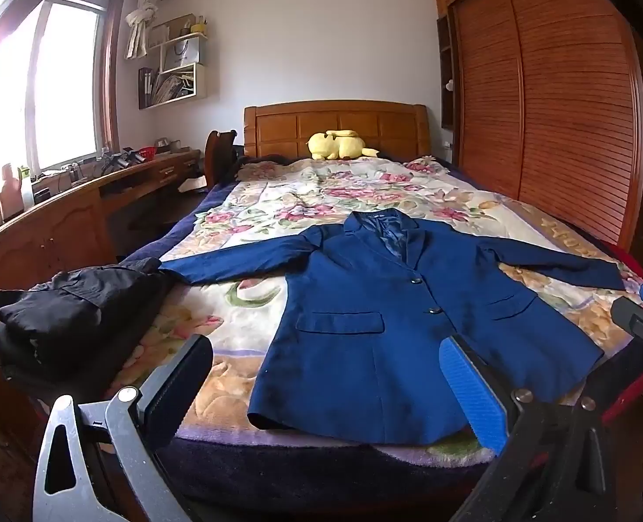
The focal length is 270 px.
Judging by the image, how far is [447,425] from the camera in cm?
20.7

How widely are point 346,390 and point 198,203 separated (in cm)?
139.6

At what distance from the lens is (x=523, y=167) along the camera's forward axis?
0.986 meters

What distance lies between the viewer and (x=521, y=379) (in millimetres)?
230

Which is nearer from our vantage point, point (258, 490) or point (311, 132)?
point (258, 490)

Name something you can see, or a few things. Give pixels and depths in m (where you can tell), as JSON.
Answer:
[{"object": "wooden desk", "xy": [68, 213]}, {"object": "wardrobe", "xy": [550, 99]}, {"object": "floral blanket", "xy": [331, 196], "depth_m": 1.110}, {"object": "yellow plush", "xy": [340, 145], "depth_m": 1.668}, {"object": "dark blue blazer", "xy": [374, 318], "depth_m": 0.391}]

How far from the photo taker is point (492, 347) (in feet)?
0.957

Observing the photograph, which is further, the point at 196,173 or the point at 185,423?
the point at 196,173

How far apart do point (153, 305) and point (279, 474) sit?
0.383m

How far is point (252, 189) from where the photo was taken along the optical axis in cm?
128.7

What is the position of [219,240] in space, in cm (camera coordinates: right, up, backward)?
(-29.7, 6.0, -75.1)

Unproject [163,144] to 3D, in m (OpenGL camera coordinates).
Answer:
(-1.374, 1.014, -1.904)

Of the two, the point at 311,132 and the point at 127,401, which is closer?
the point at 127,401

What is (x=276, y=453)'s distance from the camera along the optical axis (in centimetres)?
20.4

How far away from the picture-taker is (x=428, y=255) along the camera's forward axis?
57.3 centimetres

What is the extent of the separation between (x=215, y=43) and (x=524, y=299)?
260.2 centimetres

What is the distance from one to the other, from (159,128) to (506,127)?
8.637ft

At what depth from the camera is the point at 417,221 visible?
0.732m
